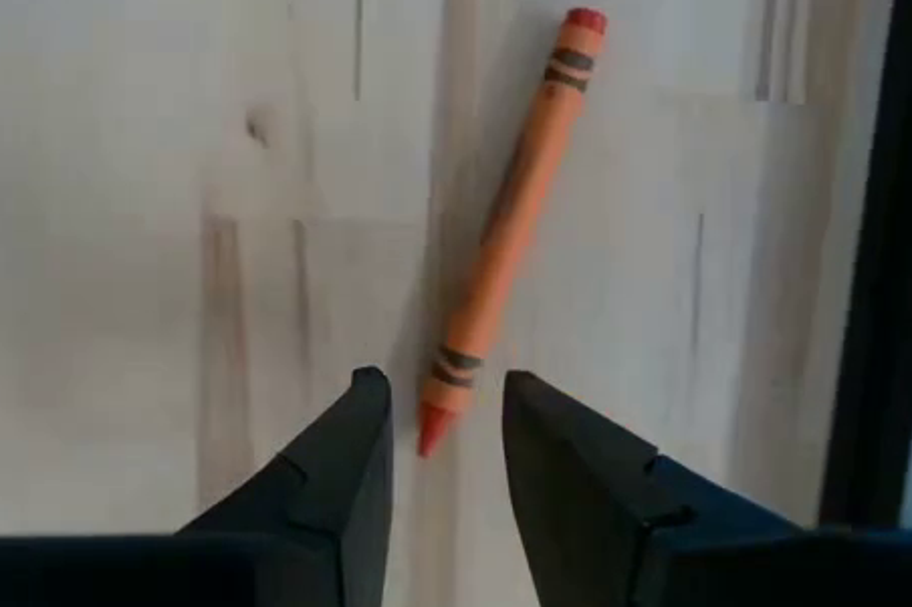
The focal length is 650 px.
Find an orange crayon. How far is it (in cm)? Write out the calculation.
Location: (559, 95)
Endpoints: (423, 454), (593, 11)
Size in pixels = sqrt((593 - 423)^2 + (454 - 11)^2) = 474 px
Real size ≈ 8.9 cm
Depth = focal length * real size / size in pixels = 650 * 8.9 / 474 = 12.2 cm
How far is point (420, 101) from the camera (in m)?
0.122
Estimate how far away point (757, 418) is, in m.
0.140
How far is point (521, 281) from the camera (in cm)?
12.9
